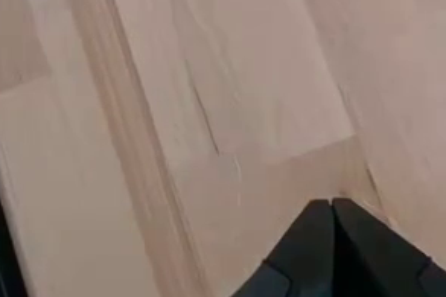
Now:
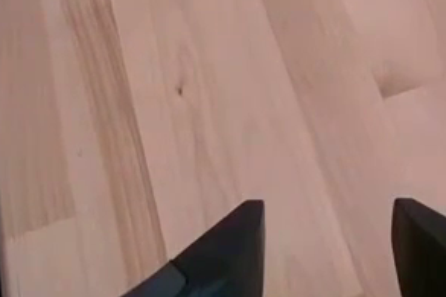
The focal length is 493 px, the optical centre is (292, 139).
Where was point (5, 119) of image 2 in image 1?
out of view
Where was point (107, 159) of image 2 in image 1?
[75, 10]
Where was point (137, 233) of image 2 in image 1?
[116, 87]
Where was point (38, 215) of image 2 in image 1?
[11, 75]
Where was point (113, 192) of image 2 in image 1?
[86, 45]
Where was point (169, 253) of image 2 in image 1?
[151, 105]
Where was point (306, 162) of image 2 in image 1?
out of view
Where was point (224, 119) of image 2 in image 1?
out of view
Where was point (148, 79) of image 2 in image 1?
out of view
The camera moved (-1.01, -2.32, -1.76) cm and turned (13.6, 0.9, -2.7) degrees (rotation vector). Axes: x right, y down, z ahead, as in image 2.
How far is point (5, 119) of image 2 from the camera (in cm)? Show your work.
Same point in image 1: out of view, so can't triangulate
Estimated depth ~ 30.7 cm
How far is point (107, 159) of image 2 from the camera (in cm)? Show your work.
Same point in image 1: (75, 10)
Lens distortion: small
Without the rotation = (75, 10) rotated by (-13.6, -0.9, 2.7) degrees = (77, 119)
Shift in y = 119 - 159 = -40 px
Pixels from centre = 119 - 139 = -20 px
Depth = (focal length * move down - pixels from centre * move ahead) / shift = (493 * (-2.32) - (-20) * (-1.76)) / (-40) = (-1143.76 - 35.2) / (-40) = -1178.96 / (-40) = 29.5 cm
